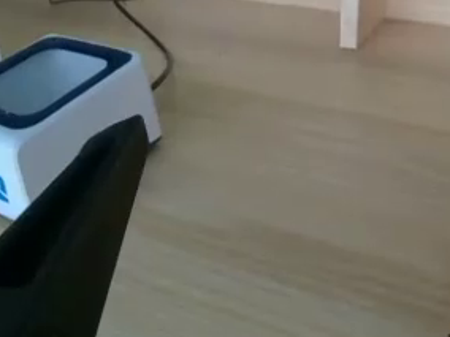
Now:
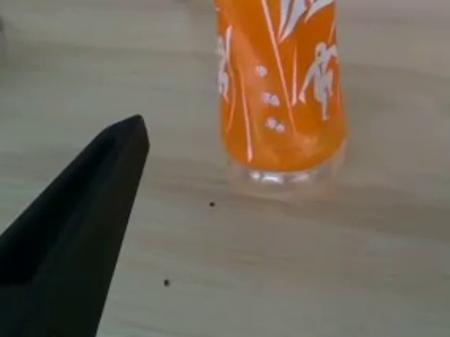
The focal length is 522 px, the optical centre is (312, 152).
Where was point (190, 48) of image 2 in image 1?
[374, 110]
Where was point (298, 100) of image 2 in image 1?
out of view
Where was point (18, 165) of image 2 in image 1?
[212, 239]
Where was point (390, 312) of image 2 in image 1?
out of view
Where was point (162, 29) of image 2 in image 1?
[338, 82]
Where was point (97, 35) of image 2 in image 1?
[270, 83]
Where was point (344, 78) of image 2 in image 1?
out of view
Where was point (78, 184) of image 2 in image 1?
on the gripper
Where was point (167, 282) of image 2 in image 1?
out of view
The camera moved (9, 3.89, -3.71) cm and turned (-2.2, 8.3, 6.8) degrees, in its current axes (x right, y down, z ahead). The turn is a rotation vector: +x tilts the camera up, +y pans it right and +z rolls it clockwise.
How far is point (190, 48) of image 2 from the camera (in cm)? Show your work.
Same point in image 1: (374, 110)
Lens distortion: small
Corrected for the turn = (374, 110) rotated by (2.2, -8.3, -6.8) degrees = (292, 88)
Shift in x = 292 - 190 = 102 px
Pixels from centre = 292 - 312 = -20 px
Depth = (focal length · move right - pixels from centre · move ahead) / shift = (522 · 9 - (-20) · (-3.71)) / 102 = (4698 - 74.2) / 102 = 4623.8 / 102 = 45.3 cm
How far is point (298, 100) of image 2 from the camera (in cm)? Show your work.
Same point in image 1: out of view, so can't triangulate
Depth by eye ≈ 24.8 cm
